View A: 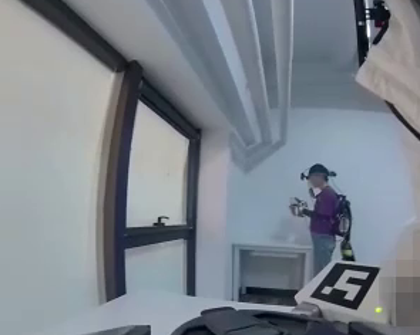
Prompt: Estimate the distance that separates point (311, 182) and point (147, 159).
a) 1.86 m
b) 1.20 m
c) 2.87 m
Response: a) 1.86 m

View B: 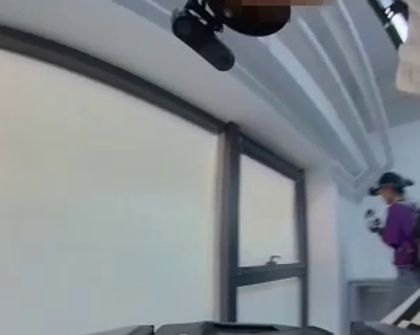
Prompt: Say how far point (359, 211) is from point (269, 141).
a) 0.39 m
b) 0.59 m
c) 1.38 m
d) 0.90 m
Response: c) 1.38 m

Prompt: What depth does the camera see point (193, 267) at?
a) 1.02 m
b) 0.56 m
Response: a) 1.02 m

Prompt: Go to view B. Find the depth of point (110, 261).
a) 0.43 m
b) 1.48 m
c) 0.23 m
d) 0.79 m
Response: d) 0.79 m

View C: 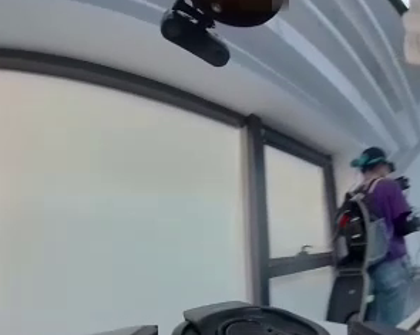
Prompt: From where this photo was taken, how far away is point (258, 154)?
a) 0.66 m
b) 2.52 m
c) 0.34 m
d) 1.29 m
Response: d) 1.29 m

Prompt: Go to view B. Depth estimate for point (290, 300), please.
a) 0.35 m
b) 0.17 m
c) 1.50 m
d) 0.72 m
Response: c) 1.50 m

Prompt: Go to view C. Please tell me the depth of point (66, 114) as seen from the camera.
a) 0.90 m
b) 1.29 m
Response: a) 0.90 m

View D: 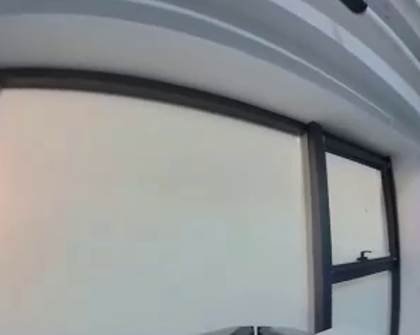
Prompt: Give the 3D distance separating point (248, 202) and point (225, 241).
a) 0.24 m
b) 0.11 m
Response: a) 0.24 m

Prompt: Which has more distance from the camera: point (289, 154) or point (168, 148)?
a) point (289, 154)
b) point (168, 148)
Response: a) point (289, 154)

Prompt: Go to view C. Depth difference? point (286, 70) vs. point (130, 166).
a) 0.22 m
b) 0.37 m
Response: a) 0.22 m

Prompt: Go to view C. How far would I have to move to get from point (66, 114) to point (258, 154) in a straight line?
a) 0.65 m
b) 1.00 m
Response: b) 1.00 m

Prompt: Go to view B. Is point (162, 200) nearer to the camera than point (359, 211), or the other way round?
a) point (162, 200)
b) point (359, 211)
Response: a) point (162, 200)

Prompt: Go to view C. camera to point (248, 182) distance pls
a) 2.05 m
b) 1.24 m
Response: b) 1.24 m

